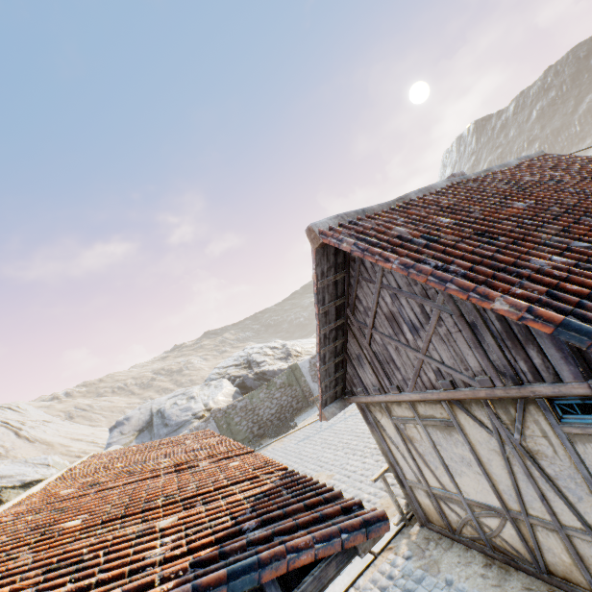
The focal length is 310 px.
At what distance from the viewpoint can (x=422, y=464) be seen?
19.1 ft

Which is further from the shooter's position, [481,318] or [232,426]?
[232,426]

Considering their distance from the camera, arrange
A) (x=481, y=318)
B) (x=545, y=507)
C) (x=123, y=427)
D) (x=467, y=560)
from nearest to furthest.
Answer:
(x=481, y=318) < (x=545, y=507) < (x=467, y=560) < (x=123, y=427)

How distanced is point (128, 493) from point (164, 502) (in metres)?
1.26

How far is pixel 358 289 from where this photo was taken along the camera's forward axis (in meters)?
5.08

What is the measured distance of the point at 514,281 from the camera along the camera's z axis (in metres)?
2.83

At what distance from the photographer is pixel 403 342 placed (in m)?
4.68

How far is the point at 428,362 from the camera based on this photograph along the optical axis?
442cm

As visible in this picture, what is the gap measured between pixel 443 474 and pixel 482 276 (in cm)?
419

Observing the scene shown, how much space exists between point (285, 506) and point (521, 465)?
3.19 meters

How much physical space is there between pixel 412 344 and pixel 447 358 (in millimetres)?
534

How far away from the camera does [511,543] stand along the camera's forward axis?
473 cm

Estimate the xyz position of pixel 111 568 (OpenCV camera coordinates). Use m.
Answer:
(-1.50, 2.23, 2.55)

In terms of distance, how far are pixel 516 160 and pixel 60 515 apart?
36.2 ft

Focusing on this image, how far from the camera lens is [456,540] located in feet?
18.9

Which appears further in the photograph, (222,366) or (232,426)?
(222,366)

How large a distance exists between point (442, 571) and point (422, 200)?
21.1ft

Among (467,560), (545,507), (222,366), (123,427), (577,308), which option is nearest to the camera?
(577,308)

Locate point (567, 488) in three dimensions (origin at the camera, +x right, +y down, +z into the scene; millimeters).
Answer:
(3258, 2312, 3680)

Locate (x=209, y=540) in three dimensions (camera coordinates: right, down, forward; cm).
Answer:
(-76, 213, 270)

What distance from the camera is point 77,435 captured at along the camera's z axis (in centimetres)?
4092

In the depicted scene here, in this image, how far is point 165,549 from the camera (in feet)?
8.82

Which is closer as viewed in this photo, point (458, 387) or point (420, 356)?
point (458, 387)
